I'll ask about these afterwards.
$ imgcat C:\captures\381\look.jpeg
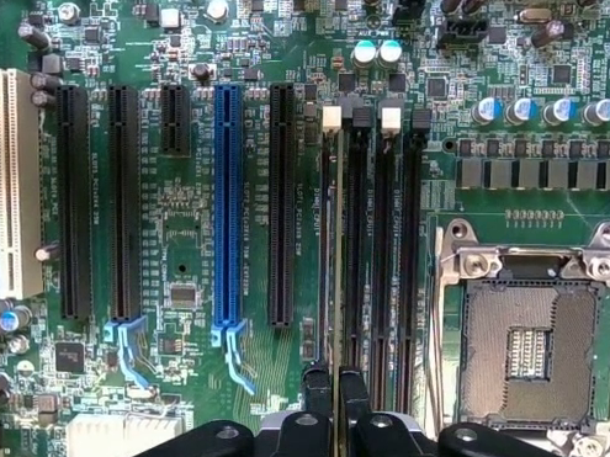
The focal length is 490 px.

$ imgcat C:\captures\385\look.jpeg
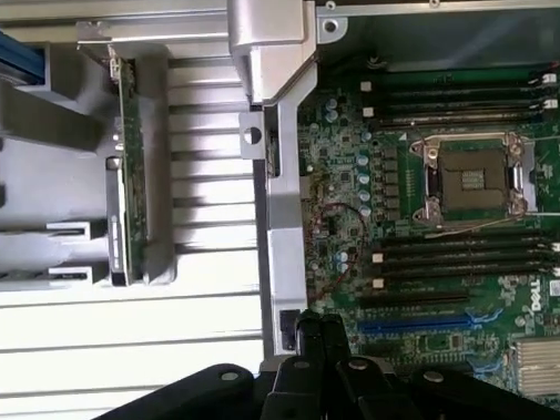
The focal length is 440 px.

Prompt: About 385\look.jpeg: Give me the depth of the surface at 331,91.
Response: roughly 35.6 centimeters

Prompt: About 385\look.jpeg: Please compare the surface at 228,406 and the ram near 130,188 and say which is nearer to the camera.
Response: the surface at 228,406

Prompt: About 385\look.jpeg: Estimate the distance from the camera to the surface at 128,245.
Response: roughly 30.1 centimeters

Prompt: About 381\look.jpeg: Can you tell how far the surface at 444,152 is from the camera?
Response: roughly 18.6 centimeters

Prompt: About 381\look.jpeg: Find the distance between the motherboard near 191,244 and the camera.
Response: roughly 19.0 centimeters

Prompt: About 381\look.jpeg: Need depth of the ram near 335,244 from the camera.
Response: roughly 18.7 centimeters

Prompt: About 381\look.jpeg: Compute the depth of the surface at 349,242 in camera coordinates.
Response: roughly 18.6 centimeters

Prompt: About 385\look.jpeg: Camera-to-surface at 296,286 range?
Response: roughly 21.2 centimeters

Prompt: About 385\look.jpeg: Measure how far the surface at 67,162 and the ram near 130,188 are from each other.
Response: roughly 9.9 centimeters

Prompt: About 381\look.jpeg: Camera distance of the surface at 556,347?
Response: roughly 18.7 centimeters

